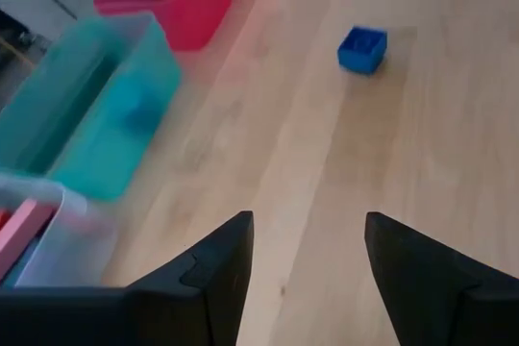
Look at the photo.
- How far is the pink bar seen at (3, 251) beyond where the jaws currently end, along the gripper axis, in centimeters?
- ~10.7 centimeters.
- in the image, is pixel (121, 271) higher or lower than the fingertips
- Lower.
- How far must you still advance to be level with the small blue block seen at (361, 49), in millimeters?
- ~191 millimeters.
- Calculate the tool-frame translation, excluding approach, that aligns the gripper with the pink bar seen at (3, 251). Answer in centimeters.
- Left: 22.6 centimeters / down: 8.1 centimeters.
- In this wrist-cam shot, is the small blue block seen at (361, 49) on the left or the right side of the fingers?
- Right.
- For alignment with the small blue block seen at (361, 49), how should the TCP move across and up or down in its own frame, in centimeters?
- Right: 5.9 centimeters / up: 6.7 centimeters.
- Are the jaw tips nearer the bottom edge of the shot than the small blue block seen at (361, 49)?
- Yes.
